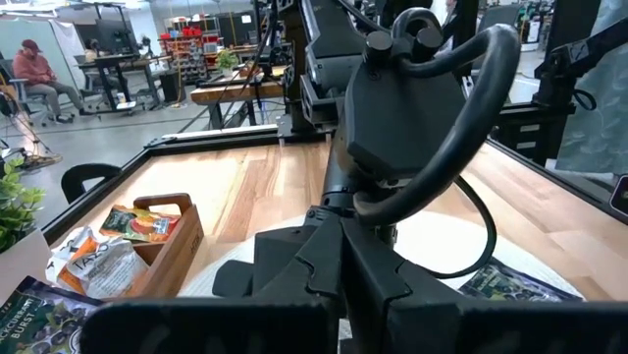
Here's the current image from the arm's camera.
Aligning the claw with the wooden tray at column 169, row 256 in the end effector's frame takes 16 cm left and 13 cm down.
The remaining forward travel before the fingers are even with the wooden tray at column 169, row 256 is 18 cm.
